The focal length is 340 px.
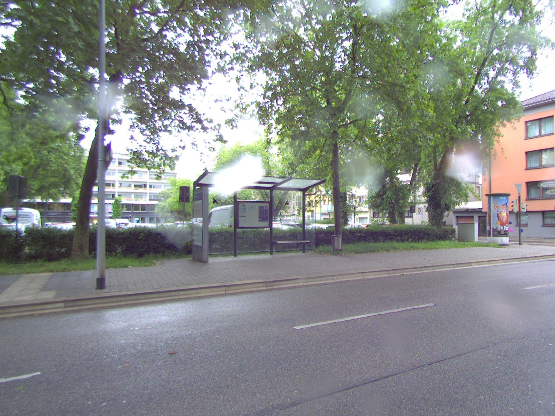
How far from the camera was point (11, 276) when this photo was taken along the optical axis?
27.3 feet

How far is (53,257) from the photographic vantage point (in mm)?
11919

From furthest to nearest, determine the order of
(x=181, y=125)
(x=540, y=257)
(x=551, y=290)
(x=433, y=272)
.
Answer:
(x=540, y=257) → (x=181, y=125) → (x=433, y=272) → (x=551, y=290)

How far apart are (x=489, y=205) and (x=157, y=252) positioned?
20.0 meters

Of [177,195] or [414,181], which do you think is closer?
[177,195]

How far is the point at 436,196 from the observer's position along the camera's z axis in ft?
68.3

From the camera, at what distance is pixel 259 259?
36.6ft

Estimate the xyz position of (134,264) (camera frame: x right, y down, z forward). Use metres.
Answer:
(-4.10, 1.56, 10.14)

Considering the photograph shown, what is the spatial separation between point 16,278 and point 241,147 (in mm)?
33280

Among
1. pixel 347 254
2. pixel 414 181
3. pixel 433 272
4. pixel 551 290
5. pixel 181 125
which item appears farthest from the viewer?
pixel 414 181

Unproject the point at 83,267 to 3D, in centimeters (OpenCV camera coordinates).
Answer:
(-526, 154, 971)

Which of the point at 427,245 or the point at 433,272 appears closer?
the point at 433,272

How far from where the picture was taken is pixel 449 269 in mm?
10550

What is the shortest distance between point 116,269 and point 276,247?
25.5ft

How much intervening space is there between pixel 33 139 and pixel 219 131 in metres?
15.7

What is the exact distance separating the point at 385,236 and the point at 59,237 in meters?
15.0

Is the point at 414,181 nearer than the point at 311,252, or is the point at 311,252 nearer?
the point at 311,252

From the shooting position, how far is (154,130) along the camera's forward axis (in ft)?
48.1

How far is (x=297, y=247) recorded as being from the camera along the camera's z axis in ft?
48.6

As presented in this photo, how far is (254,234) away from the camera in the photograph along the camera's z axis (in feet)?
52.7

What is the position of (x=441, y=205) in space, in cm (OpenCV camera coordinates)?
(1035, -18, 2101)

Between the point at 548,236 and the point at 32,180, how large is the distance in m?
59.5

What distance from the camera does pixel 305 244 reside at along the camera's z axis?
54.5 ft
